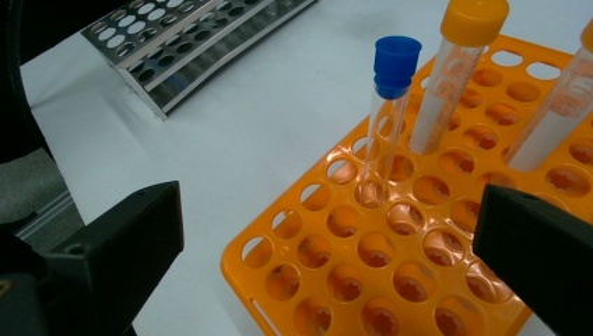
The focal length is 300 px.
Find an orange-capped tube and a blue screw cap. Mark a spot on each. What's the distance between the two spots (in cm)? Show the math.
Orange-capped tube: at (474, 17), depth ≈ 10.6 cm
Blue screw cap: at (396, 48), depth ≈ 10.8 cm
Gap in the image plane ≈ 2.9 cm
Depth gap = 10.8 - 10.6 = 0.2 cm
Distance = √(gap in the image plane² + depth gap²) = √(2.9² + 0.2²) = 2.9 cm
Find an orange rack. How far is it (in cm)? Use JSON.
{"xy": [340, 269], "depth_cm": 15.2}
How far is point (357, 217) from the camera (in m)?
0.166
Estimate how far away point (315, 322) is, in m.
0.145
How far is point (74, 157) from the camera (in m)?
0.323
